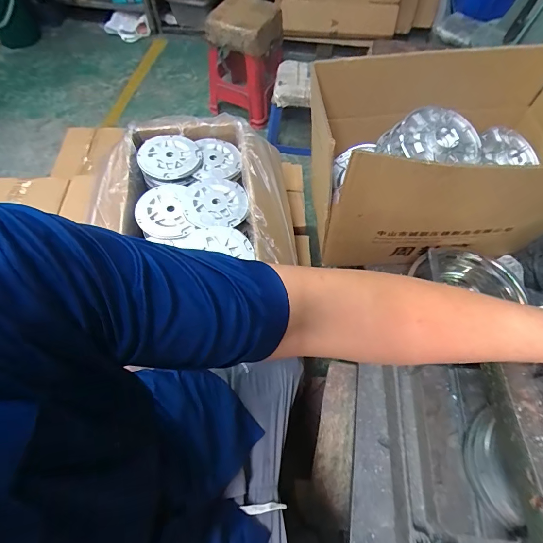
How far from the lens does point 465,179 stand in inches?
20.60

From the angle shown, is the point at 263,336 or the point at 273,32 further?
the point at 273,32

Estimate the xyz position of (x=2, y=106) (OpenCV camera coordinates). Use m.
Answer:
(-1.566, -0.960, 1.990)

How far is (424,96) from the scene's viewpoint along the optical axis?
69.0cm

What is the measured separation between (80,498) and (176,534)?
16.9 centimetres

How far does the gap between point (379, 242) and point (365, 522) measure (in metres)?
0.48

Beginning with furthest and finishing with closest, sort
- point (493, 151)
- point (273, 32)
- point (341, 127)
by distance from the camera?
point (273, 32) → point (341, 127) → point (493, 151)

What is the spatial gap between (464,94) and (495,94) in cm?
5.7

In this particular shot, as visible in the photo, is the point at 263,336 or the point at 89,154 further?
the point at 89,154

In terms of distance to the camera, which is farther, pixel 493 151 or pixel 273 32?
pixel 273 32

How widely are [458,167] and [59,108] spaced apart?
2269 mm

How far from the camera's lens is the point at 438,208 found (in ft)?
2.00

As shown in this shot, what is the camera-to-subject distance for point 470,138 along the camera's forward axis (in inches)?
22.29

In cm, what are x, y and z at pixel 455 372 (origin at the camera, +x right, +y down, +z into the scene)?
(31.4, 17.3, 58.3)

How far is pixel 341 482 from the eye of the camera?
0.92 meters

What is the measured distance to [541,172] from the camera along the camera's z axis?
0.50 meters

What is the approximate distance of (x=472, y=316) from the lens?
285 mm

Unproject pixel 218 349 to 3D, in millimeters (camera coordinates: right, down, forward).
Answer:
(-40, 60, 259)

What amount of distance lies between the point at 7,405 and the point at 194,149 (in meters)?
0.70

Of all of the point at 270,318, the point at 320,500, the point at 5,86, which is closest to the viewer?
the point at 270,318

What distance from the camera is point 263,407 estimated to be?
62.3 cm

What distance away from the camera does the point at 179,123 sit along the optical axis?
797mm

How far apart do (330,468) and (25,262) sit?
0.96 m
